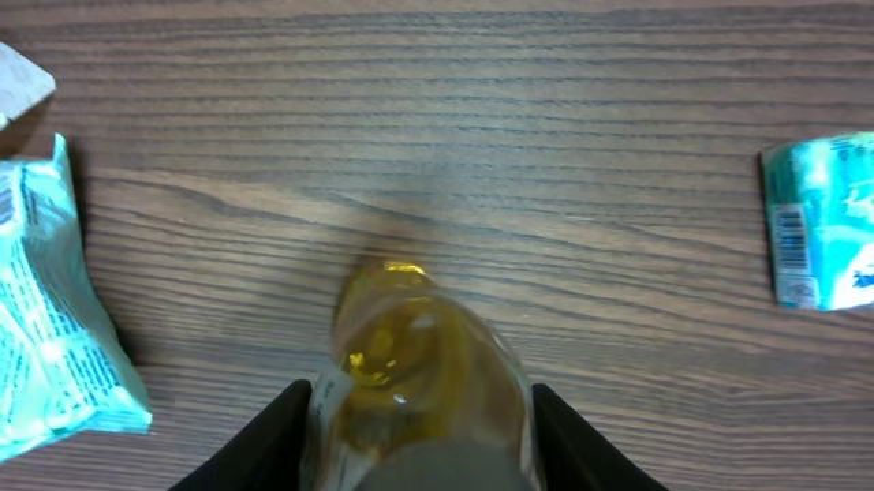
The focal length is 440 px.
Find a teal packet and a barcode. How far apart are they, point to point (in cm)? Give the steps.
Teal packet: at (817, 169), depth ≈ 18.6 cm
Barcode: at (794, 254), depth ≈ 19.7 cm
Difference across the image ≈ 3.6 cm
Depth difference = 19.7 - 18.6 = 1.1 cm
Total distance = sqrt(difference across the image^2 + depth difference^2) = sqrt(3.6^2 + 1.1^2) = 3.8 cm
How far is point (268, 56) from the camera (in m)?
0.20
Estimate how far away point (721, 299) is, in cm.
21.2
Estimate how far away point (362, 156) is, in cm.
20.1
